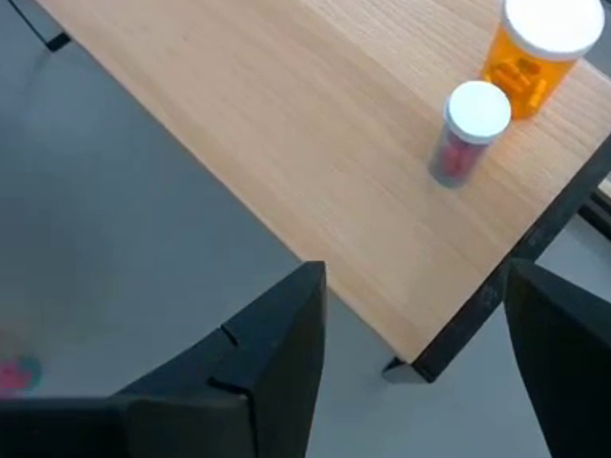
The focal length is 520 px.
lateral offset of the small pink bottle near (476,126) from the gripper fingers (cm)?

Looks like 3.0 cm to the right.

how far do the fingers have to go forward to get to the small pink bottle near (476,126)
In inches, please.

It's 4.4 in.

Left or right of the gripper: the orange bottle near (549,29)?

From what I can see, right.

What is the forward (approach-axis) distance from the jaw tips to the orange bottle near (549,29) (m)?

The orange bottle near (549,29): 0.139 m.

